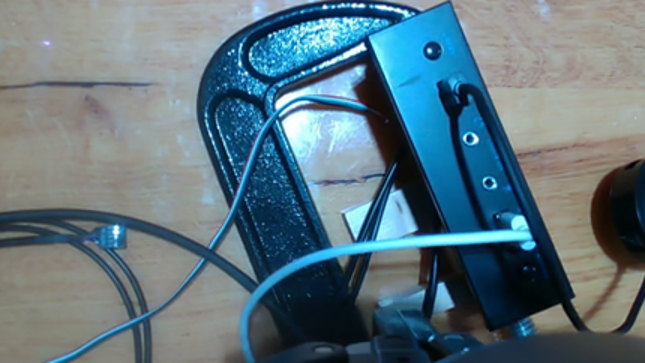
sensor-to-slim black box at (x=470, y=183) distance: 31.9 cm
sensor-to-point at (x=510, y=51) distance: 40.3 cm
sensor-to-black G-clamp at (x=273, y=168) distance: 38.6 cm
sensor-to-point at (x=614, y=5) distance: 40.7 cm
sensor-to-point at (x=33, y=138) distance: 38.6 cm
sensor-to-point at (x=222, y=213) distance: 39.1 cm
